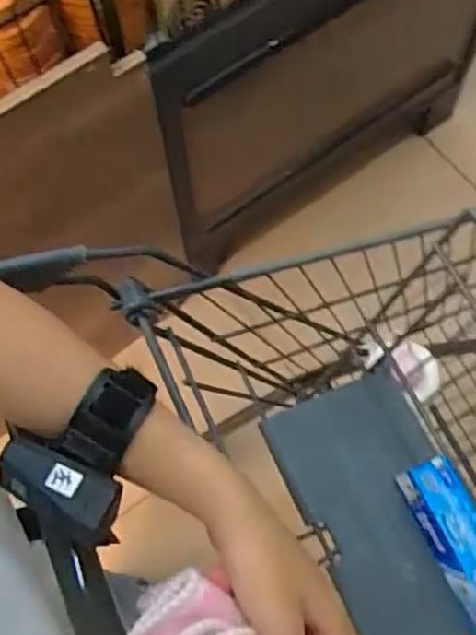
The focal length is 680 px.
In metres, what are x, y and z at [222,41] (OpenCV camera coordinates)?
(-0.020, -0.357, 0.871)

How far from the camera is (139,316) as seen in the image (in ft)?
1.696

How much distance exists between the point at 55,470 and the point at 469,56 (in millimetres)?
1266

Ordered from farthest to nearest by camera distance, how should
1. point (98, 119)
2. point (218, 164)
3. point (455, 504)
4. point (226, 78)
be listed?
1. point (218, 164)
2. point (226, 78)
3. point (98, 119)
4. point (455, 504)

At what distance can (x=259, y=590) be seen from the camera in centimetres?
36.6

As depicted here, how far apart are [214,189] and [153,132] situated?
0.849 feet

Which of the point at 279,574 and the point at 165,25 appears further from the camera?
the point at 165,25

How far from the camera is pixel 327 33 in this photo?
99.7 centimetres

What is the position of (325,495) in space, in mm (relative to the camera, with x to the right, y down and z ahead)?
(89, 181, 697)

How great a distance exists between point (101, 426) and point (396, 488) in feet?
1.290

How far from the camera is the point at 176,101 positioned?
89.9cm

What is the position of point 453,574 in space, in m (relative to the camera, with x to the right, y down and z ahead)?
(0.198, 0.236, 0.631)

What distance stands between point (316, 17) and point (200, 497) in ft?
2.708

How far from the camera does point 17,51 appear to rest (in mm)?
705

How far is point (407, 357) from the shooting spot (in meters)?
0.749

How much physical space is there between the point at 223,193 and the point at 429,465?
0.679m

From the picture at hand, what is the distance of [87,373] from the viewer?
39.3 centimetres

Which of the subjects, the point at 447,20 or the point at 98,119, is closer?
the point at 98,119

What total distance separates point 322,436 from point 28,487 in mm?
378

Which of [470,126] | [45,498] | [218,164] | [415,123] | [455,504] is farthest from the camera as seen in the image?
[470,126]

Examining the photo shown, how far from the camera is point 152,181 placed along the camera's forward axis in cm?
97.0

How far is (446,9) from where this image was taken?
114.8 cm
